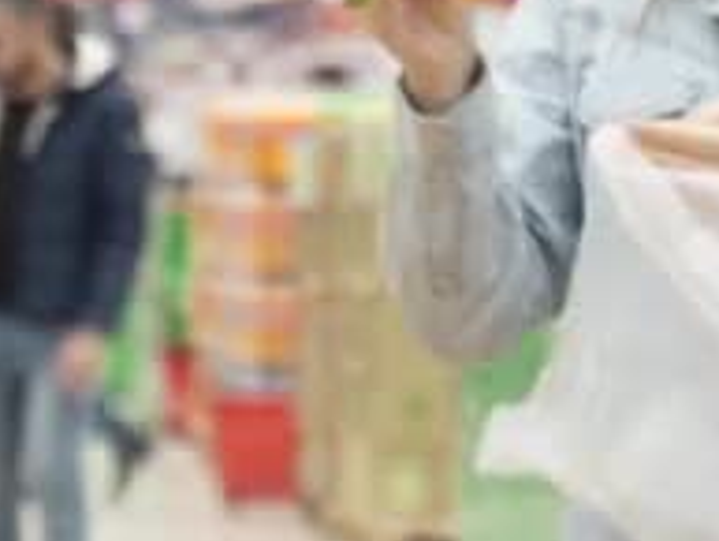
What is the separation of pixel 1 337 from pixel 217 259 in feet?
18.1

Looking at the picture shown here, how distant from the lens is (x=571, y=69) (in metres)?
2.67

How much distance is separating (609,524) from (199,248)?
12384 millimetres

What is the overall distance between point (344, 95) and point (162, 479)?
6.14ft

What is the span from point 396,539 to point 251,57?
3170 centimetres

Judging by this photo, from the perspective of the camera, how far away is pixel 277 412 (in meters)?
13.3

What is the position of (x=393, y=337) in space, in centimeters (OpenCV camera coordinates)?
(10, 21, 1094)

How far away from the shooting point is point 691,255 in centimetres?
209

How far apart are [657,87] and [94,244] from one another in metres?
6.07

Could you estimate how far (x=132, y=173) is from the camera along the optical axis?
8550 mm

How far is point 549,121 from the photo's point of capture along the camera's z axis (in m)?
2.64

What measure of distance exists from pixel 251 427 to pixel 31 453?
4747mm

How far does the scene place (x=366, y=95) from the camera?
48.4 feet

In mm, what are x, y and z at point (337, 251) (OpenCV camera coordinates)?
(-74, -62, 11787)

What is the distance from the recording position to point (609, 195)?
2122 mm

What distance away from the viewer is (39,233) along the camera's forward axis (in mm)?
8491

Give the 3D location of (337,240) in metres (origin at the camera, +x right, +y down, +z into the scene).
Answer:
(-0.07, -0.10, 11.79)

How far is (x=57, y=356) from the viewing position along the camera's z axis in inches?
333
